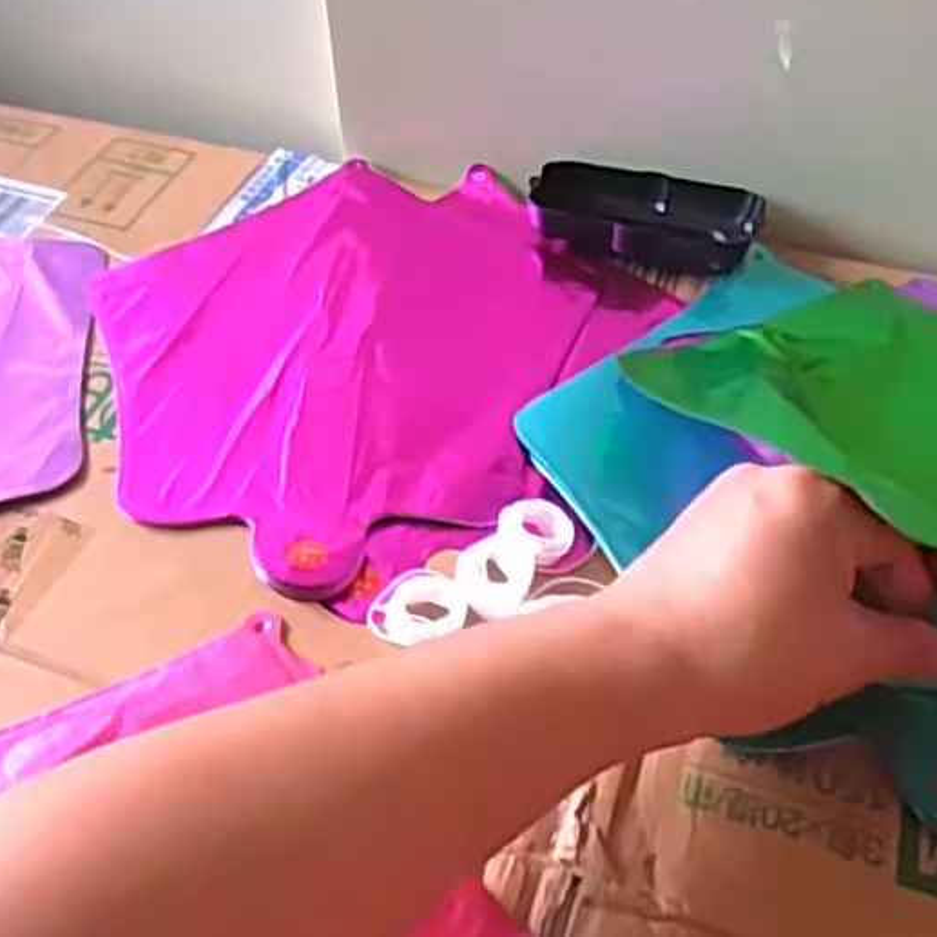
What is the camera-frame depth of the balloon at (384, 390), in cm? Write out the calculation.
Opposite edges: (91, 311), (678, 311)
Actual size across the line of sight: about 27.2 cm
Apparent size = 678 - 91 = 587 px
Focal length: about 1080 px
Depth = focal length * actual size / apparent size = 1080 * 27.2 / 587 = 50.0 cm
